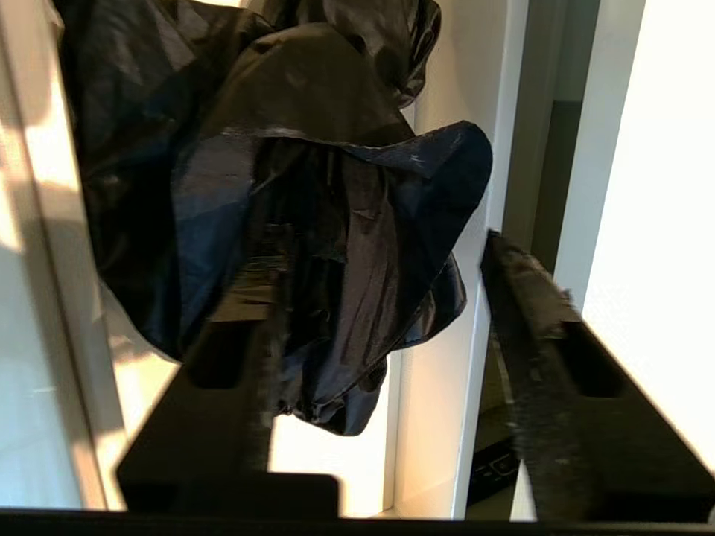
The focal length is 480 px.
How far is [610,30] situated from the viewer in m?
0.175

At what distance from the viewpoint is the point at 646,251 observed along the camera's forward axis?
0.219 meters

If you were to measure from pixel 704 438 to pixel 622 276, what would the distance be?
0.754 feet

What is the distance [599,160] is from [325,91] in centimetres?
11.8

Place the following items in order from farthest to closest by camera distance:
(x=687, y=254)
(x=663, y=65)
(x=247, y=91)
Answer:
(x=687, y=254)
(x=663, y=65)
(x=247, y=91)

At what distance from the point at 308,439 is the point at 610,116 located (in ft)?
0.825

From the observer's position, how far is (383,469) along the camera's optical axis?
35.2 centimetres

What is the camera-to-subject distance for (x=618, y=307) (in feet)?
0.730

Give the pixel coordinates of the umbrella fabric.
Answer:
(283, 150)

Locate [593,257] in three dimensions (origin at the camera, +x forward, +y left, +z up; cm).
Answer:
(19.9, -9.7, 0.4)

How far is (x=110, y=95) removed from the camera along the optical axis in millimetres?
148

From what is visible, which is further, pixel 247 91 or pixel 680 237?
pixel 680 237

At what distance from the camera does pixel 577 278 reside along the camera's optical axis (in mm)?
207

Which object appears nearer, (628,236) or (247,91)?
(247,91)

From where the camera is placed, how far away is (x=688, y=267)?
24.7 centimetres

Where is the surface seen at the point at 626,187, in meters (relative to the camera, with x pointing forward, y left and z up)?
(0.195, -0.109, 0.033)

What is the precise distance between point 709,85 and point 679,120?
0.072 ft

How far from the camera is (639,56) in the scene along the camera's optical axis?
17.4cm
